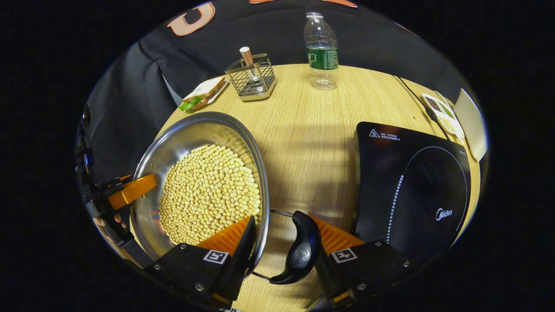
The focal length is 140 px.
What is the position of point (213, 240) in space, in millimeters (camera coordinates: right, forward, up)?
(-47, 87, -61)

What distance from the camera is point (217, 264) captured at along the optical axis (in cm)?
5.6

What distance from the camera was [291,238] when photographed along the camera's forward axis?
164mm

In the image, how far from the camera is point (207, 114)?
0.539ft

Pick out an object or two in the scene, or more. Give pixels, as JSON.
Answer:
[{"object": "wire basket", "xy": [254, 77]}, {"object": "soybeans", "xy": [208, 191]}, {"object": "water bottle", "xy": [321, 52]}, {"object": "black induction cooktop", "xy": [412, 181]}, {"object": "plate", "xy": [217, 93]}, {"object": "white card", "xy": [471, 121]}]

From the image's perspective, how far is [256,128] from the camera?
0.252 m

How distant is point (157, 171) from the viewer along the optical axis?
200 mm

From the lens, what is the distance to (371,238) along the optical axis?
107mm

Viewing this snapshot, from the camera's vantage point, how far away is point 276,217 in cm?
18.0

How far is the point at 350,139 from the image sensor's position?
0.202 meters
